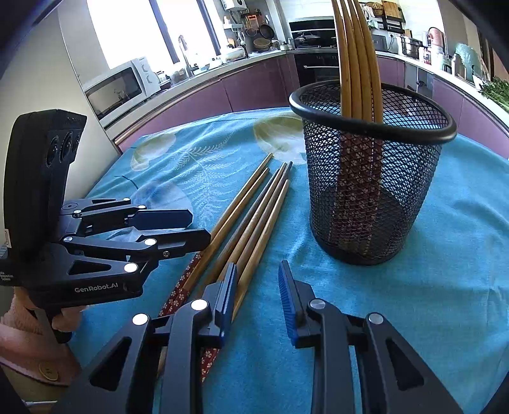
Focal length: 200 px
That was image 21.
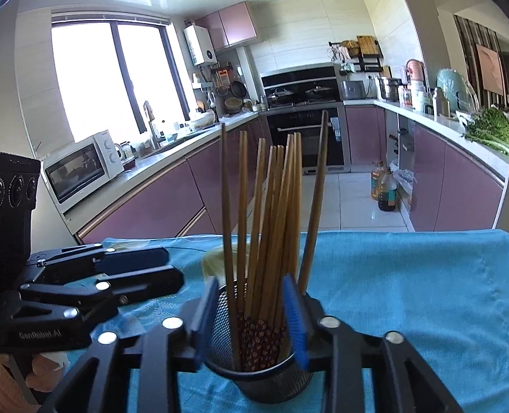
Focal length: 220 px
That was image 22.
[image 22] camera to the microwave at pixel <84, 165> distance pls Approx. 751 mm.
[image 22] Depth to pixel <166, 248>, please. Approx. 386 mm.
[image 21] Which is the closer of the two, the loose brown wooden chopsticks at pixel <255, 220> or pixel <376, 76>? Pixel <376, 76>.
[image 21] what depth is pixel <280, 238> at Approx. 143 mm.
